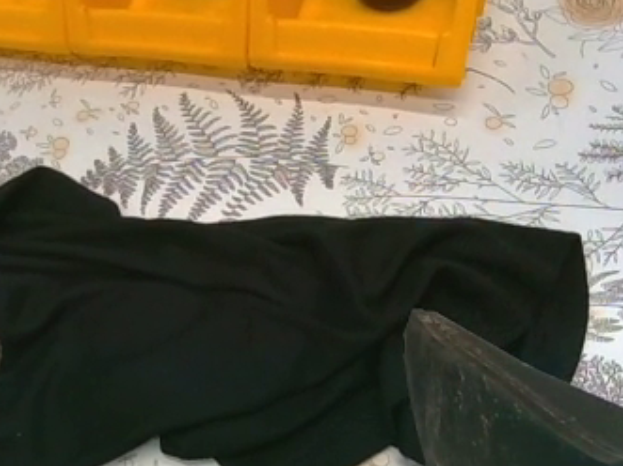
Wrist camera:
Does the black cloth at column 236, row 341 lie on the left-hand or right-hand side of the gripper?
right
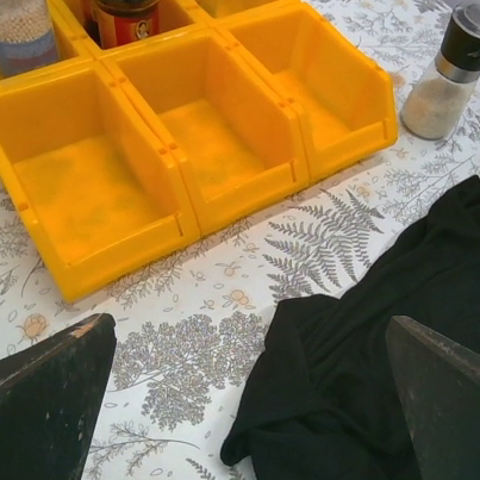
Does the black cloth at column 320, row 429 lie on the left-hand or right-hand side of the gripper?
right
